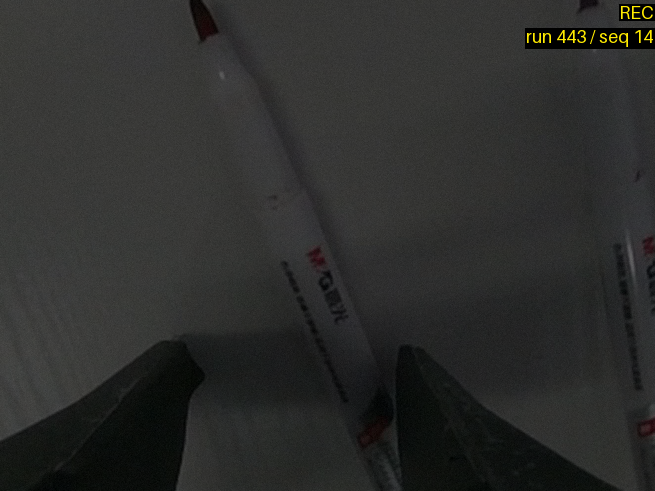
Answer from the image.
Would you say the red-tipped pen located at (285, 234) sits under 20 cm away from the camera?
yes

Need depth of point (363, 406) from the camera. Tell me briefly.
Depth: 15.2 cm.

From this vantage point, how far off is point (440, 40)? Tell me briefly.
It's roughly 13.0 cm from the lens.

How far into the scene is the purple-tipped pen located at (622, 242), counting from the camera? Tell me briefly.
13.8 cm.

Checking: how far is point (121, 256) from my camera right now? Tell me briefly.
Maybe 14.2 cm.

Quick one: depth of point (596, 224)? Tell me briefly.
The camera is 14.0 cm from point (596, 224).

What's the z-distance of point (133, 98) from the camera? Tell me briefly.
Roughly 13.2 cm from the viewpoint.

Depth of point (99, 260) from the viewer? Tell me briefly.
Its depth is about 14.2 cm.

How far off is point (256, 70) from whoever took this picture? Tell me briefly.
Its depth is about 13.1 cm.

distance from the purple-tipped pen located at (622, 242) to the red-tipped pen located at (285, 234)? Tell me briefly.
approx 6.0 cm

